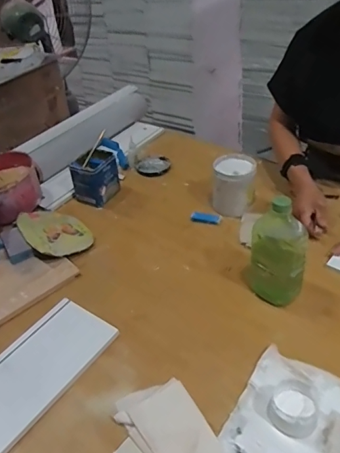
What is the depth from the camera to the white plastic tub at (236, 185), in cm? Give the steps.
Opposite edges: (234, 153), (235, 218)
Physical size parallel to the image plane ~ 15.7 cm
Size in the image = sqrt((235 - 234)**2 + (218 - 153)**2) = 65 px
Focal length ~ 430 px
Distance from the camera = focal length * physical size / size in the image = 430 * 15.7 / 65 = 103.9 cm
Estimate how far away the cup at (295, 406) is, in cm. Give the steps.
Opposite edges: (292, 380), (292, 437)
Physical size parallel to the image plane ~ 8.2 cm
Size in the image = 437 - 380 = 57 px
Distance from the camera = focal length * physical size / size in the image = 430 * 8.2 / 57 = 61.9 cm
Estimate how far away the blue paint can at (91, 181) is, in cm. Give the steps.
Opposite edges: (95, 148), (95, 206)
Physical size parallel to the image plane ~ 15.7 cm
Size in the image = 206 - 148 = 58 px
Distance from the camera = focal length * physical size / size in the image = 430 * 15.7 / 58 = 116.4 cm
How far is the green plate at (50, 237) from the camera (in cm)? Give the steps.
Opposite edges: (20, 232), (93, 235)
Physical size parallel to the image plane ~ 17.5 cm
Size in the image = sqrt((93 - 20)**2 + (235 - 232)**2) = 73 px
Distance from the camera = focal length * physical size / size in the image = 430 * 17.5 / 73 = 103.1 cm
